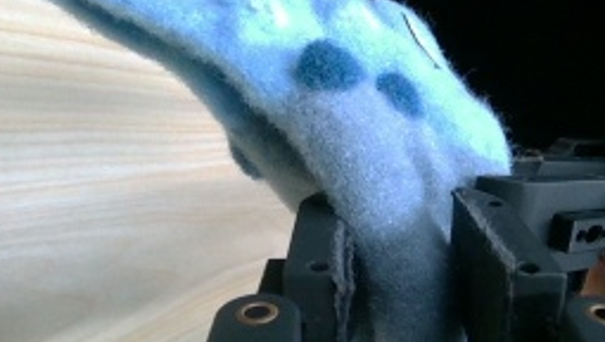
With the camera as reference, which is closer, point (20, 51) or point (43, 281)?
point (43, 281)

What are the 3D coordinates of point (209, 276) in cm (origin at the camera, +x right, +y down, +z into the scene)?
(-4.6, 5.4, 26.6)

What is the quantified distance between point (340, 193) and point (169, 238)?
0.19 metres

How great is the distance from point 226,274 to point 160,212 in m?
0.05

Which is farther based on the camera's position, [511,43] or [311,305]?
[511,43]

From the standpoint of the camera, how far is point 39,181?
230 mm

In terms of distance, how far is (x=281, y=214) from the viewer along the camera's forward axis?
0.33 meters

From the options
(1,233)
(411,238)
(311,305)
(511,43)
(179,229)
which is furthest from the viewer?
(511,43)

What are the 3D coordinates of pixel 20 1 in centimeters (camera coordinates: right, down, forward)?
(-13.7, -8.3, 27.2)

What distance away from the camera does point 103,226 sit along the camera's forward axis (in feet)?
0.79

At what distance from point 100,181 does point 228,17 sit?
18.1 cm

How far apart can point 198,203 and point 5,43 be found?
114 mm

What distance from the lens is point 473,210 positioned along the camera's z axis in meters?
0.09

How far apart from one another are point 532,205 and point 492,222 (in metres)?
0.04

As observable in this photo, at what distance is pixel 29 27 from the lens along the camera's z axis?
267 mm

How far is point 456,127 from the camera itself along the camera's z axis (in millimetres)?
105

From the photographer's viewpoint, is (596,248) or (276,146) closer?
(276,146)

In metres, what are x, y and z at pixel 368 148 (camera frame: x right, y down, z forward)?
(0.012, -0.004, 0.088)

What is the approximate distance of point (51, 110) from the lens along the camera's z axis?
25.1 centimetres

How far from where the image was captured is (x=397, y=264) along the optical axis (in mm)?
85

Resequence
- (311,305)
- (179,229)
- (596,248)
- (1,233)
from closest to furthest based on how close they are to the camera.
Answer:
(311,305), (596,248), (1,233), (179,229)

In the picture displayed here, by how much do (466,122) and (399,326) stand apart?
0.153ft

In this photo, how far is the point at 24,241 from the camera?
21.3cm
